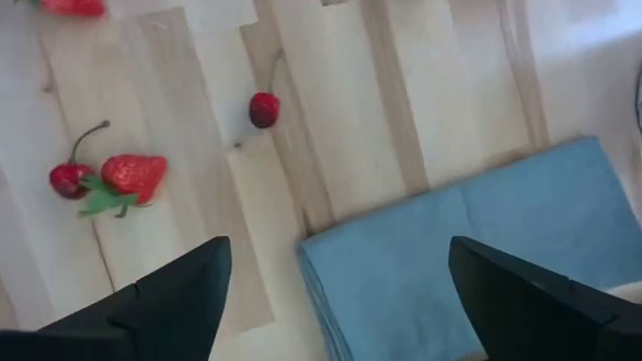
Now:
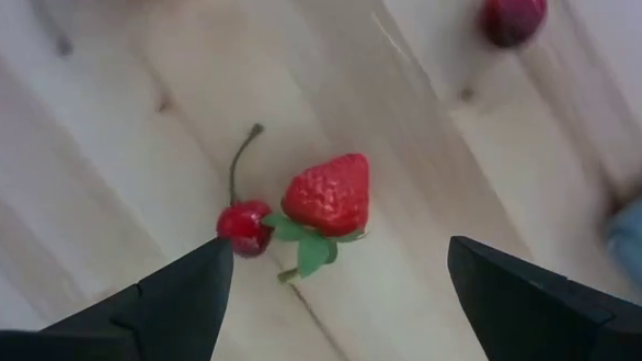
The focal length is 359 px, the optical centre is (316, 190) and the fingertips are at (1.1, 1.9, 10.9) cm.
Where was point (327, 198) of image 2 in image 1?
[122, 171]
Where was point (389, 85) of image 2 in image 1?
[195, 125]
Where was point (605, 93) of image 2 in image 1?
[313, 170]
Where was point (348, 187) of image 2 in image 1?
[140, 170]
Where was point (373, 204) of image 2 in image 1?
[164, 192]
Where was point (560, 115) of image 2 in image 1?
[287, 174]
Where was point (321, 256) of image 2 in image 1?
[107, 202]
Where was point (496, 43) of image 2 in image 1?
[255, 124]
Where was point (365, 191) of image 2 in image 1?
[155, 179]
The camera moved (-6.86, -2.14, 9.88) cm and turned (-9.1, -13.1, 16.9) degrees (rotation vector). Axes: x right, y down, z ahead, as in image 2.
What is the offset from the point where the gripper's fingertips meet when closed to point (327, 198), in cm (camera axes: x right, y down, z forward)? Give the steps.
In image 1: (122, 171)
Lens distortion: small
With the camera's turn undone = (122, 171) rotated by (9.1, 13.1, -16.9) degrees = (210, 160)
Parallax in x = 210 - 327 = -117 px
Pixels from centre = 210 - 316 = -106 px
Depth = (focal length * move right - pixels from centre * move ahead) / parallax = (359 * (-6.86) - (-106) * 9.88) / (-117) = (-2462.74 - (-1047.28)) / (-117) = -1415.46 / (-117) = 12.1 cm
Right of the camera = (x - centre x) * depth / focal length = (327 - 316) * 12.1 / 359 = 0.4 cm
Down from the camera = (y - centre y) * depth / focal length = (198 - 190) * 12.1 / 359 = 0.3 cm
From the fingertips = (right, down, depth) - fingertips = (0.4, 0.3, 12.1) - (1.1, 1.9, 10.9) = (-0.7, -1.6, 1.2) cm
Between the fingers? no
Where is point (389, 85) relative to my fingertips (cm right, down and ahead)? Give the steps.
In image 1: (195, 125)
Lens distortion: small
With the camera's turn undone = (195, 125) rotated by (9.1, 13.1, -16.9) degrees = (256, 96)
Parallax in x = 256 - 389 = -133 px
Pixels from centre = 256 - 316 = -60 px
Depth = (focal length * move right - pixels from centre * move ahead) / parallax = (359 * (-6.86) - (-60) * 9.88) / (-133) = (-2462.74 - (-592.8)) / (-133) = -1869.94 / (-133) = 14.1 cm
Right of the camera = (x - centre x) * depth / focal length = (389 - 316) * 14.1 / 359 = 2.9 cm
Down from the camera = (y - centre y) * depth / focal length = (85 - 190) * 14.1 / 359 = -4.1 cm
From the fingertips = (right, down, depth) - fingertips = (2.9, -4.1, 14.1) - (1.1, 1.9, 10.9) = (1.8, -6.0, 3.2) cm
Between the fingers? no
